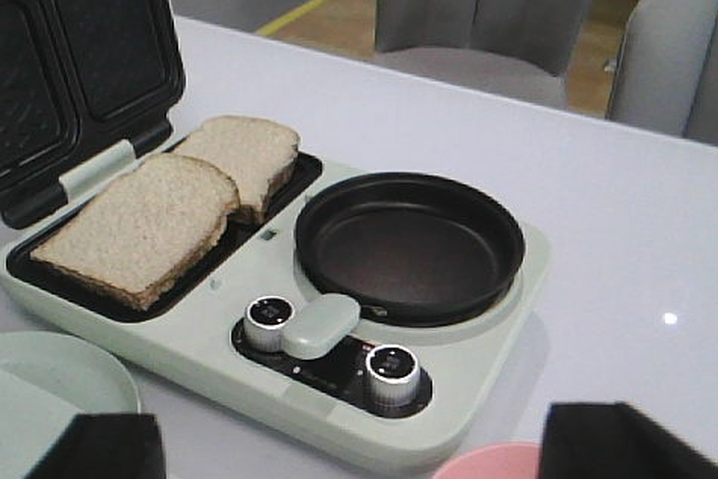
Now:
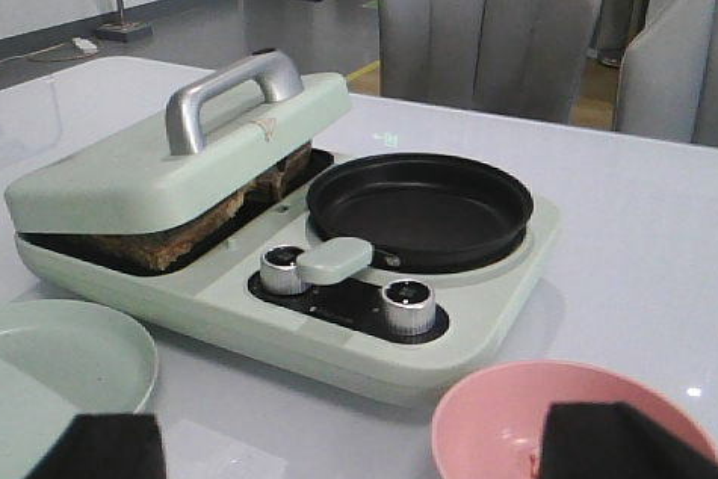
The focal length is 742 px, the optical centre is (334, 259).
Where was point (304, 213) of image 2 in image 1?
[291, 244]
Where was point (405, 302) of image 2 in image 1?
[389, 377]
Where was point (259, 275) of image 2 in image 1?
[243, 326]
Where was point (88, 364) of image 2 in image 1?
[70, 405]
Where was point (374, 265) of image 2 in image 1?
[360, 319]
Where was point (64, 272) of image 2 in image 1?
[45, 308]
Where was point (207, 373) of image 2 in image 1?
[190, 418]
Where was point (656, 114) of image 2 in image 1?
[658, 79]
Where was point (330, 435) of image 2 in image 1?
out of view
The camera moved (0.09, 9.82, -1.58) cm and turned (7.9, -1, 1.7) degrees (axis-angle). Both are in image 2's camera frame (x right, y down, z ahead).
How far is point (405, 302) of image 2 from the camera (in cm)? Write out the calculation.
Same point in image 1: (389, 377)
Lens distortion: small
Corrected for the turn = (389, 377) rotated by (-7.9, 1, -1.7) degrees = (409, 483)
Parallax in y = 483 - 302 = 181 px
Pixels from centre = 483 - 259 = 224 px
Depth = (focal length * move down - pixels from centre * move ahead) / parallax = (742 * 9.82 - 224 * (-1.58)) / 181 = (7286.44 - (-353.92)) / 181 = 7640.36 / 181 = 42.2 cm
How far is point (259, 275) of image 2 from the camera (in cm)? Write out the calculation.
Same point in image 1: (243, 326)
Lens distortion: small
Corrected for the turn = (243, 326) rotated by (-7.9, 1, -1.7) degrees = (258, 433)
Parallax in y = 433 - 275 = 158 px
Pixels from centre = 433 - 259 = 174 px
Depth = (focal length * move down - pixels from centre * move ahead) / parallax = (742 * 9.82 - 174 * (-1.58)) / 158 = (7286.44 - (-274.92)) / 158 = 7561.36 / 158 = 47.9 cm
